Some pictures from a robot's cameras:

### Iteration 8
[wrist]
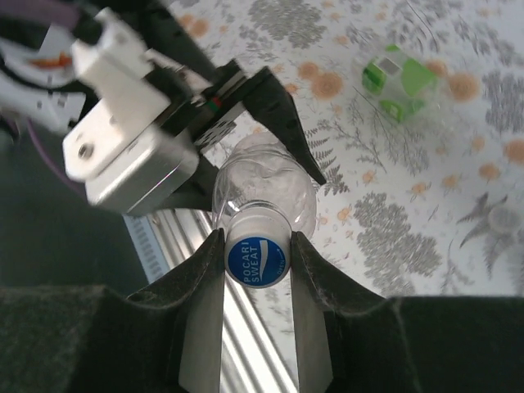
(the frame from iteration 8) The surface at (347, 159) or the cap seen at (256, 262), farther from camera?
the surface at (347, 159)
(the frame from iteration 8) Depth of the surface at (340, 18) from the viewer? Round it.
roughly 20 inches

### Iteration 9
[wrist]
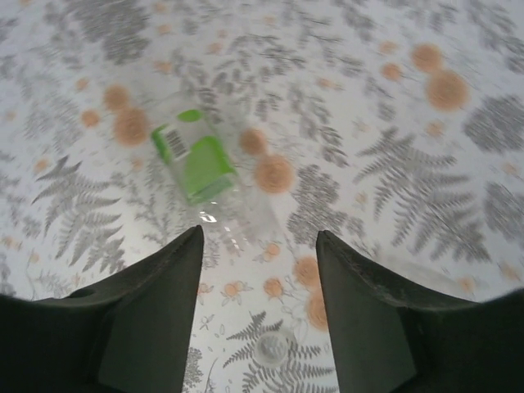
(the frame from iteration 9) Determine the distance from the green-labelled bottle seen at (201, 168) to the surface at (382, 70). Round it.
roughly 8 inches
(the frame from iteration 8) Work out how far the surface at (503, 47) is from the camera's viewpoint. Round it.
roughly 16 inches

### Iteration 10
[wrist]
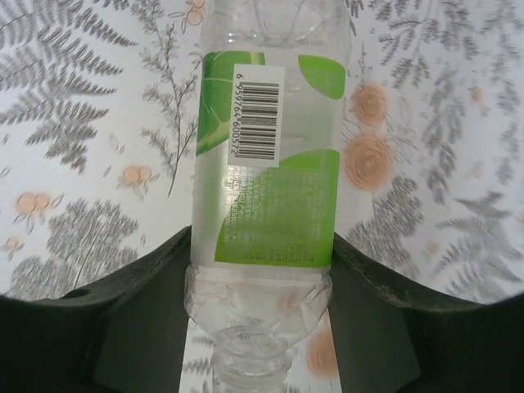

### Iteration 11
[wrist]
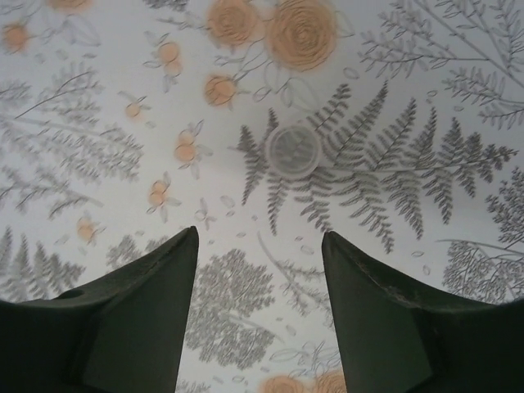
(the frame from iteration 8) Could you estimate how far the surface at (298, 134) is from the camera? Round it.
roughly 8 inches
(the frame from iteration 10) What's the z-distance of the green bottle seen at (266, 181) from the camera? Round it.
roughly 4 inches
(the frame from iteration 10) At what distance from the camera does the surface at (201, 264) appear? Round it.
roughly 4 inches
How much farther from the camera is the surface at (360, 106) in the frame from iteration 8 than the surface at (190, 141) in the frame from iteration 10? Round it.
10 inches
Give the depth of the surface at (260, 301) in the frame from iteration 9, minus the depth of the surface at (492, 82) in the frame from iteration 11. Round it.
6 inches
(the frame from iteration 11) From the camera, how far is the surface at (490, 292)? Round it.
roughly 8 inches
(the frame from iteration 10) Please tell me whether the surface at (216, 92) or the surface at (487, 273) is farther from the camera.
the surface at (487, 273)
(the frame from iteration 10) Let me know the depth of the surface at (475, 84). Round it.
roughly 10 inches
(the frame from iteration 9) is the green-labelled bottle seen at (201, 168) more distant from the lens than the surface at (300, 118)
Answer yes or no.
no
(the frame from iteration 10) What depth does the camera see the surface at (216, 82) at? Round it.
roughly 4 inches
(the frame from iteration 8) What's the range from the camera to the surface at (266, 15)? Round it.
roughly 21 inches
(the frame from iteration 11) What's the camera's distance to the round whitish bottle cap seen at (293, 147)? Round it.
roughly 8 inches
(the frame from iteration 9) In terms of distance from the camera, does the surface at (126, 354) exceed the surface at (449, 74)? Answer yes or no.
no
